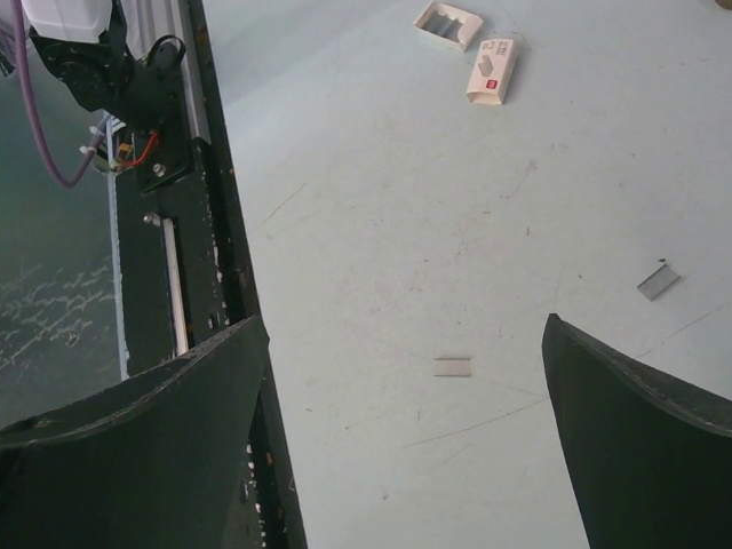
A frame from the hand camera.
[request] the surface at column 246, row 162 further from lens than the surface at column 382, row 229
[reply] Yes.
[request] I need to know: is the surface at column 687, row 230 nearer the camera than the surface at column 459, row 138 is?
[reply] Yes.
[request] Compute the norm of the vector from the surface at column 687, row 230 to the surface at column 246, row 162. A rough figure will do.
[reply] About 41 cm.
[request] From the viewpoint of this shot, is the surface at column 514, row 56 under 78 cm away?
[reply] Yes.
[request] camera to the surface at column 68, row 321 distance pls
A rough figure will do.
[reply] About 55 cm.
[request] I'm wondering how far the surface at column 382, row 229 is from the surface at column 68, row 321. A rough figure will do.
[reply] About 36 cm.
[request] The surface at column 105, row 41 is how far from the camera? A rough figure will do.
[reply] About 47 cm.
